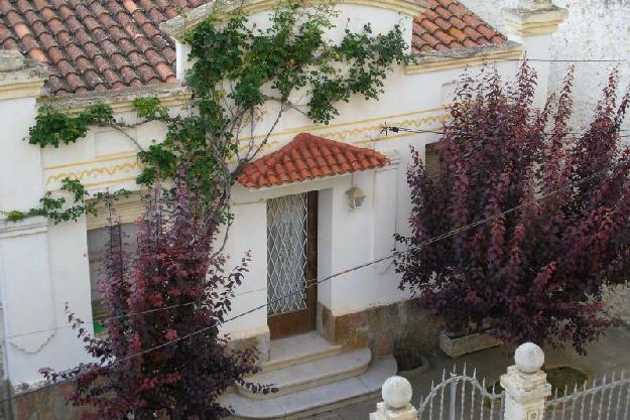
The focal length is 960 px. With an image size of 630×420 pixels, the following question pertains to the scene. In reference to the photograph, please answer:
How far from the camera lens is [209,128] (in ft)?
33.9

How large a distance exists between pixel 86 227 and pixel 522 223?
15.3 feet

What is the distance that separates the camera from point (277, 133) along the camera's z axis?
1099 centimetres

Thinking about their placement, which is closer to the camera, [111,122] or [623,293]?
[111,122]

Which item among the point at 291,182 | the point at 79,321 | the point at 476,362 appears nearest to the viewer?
the point at 79,321

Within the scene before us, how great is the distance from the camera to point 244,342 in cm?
1148

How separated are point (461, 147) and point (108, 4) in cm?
453

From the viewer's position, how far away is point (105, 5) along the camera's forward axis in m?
11.4

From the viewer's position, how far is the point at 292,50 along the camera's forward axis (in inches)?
419

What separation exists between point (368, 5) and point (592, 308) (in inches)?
168

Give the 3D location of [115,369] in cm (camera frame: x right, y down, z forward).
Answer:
(-181, 145, 870)

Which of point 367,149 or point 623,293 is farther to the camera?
point 623,293

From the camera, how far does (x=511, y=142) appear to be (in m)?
10.6

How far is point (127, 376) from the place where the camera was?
8.50 m

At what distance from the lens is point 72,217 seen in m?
9.88

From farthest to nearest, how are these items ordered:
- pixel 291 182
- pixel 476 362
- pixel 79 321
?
pixel 476 362 → pixel 291 182 → pixel 79 321

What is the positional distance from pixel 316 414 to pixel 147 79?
14.4 ft

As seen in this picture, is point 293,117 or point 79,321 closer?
point 79,321

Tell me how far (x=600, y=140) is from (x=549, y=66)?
2.84 m

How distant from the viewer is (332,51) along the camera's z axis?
11.0 metres

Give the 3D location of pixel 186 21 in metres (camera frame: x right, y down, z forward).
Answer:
(-1.33, -1.96, 9.97)

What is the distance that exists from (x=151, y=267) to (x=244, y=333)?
10.3 feet

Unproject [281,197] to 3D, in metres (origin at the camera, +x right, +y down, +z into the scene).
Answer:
(-0.41, -0.15, 11.72)
